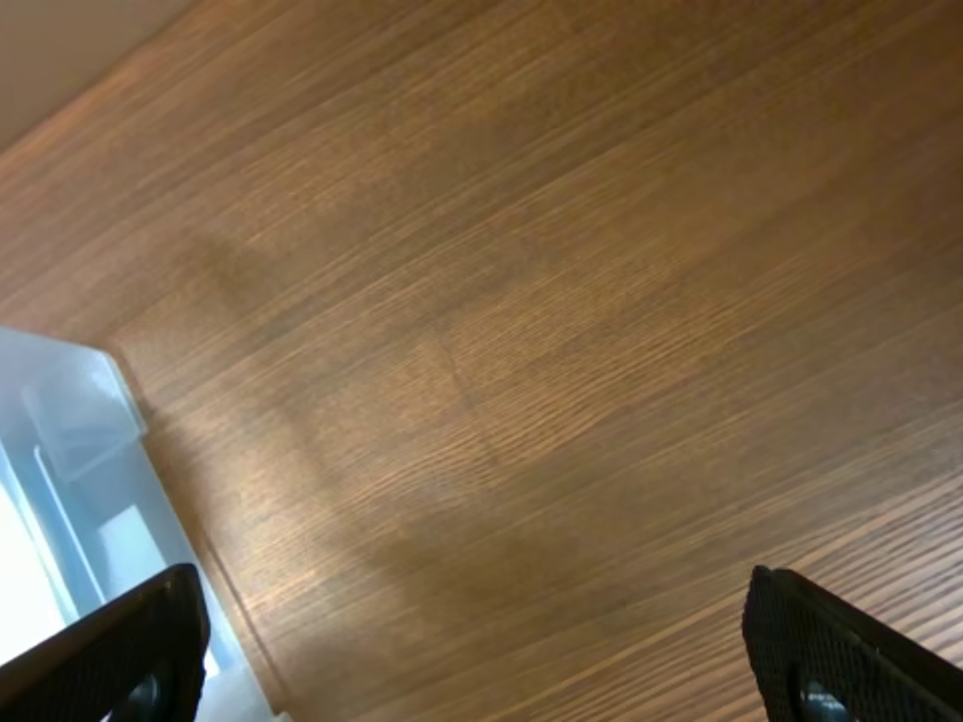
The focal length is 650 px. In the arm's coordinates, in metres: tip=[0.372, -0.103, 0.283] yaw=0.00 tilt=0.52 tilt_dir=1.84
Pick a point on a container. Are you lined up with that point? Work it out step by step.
Container: at (13, 398)
Spot straight below the gripper: (568, 453)
Gap right in the picture ≈ -0.283 m
Gap up in the picture ≈ 0.030 m
Picture right, in the arm's axes = (cos(yaw), sin(yaw)) = (cos(0.00), sin(0.00)) = (1.000, 0.000)
Picture up, in the arm's axes = (-sin(yaw), cos(yaw)) = (0.000, 1.000)
Move = gap right · picture right + gap up · picture up = -0.283 · (1.000, 0.000) + 0.030 · (0.000, 1.000) = (-0.283, 0.030) m
Target = tip + move = (0.372, -0.103) + (-0.283, 0.030) = (0.089, -0.073) m
Length of the move = √((-0.283)² + 0.030²) = 0.285 m
Lined up (within 0.02 m)? 0.285 ≥ 0.02, so no
